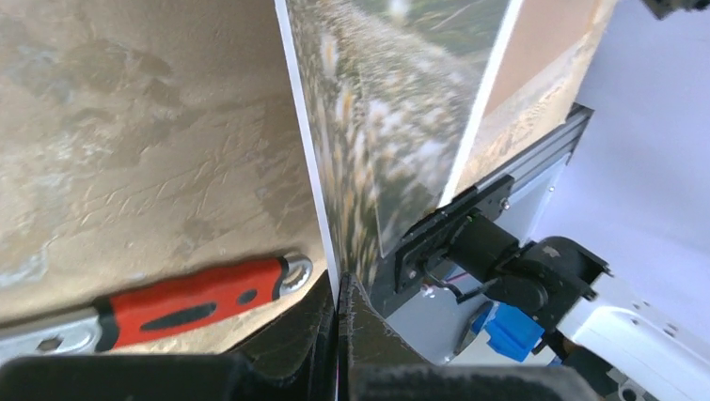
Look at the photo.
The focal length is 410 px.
In camera coordinates, point (561, 327) has a depth of 0.365m.
In camera coordinates, point (701, 102) has a depth of 0.476m.
In camera coordinates, point (38, 337) has a depth of 0.171m.
In camera coordinates, point (225, 211) has a depth of 0.218m.
In camera coordinates, point (582, 332) has a depth of 0.355m.
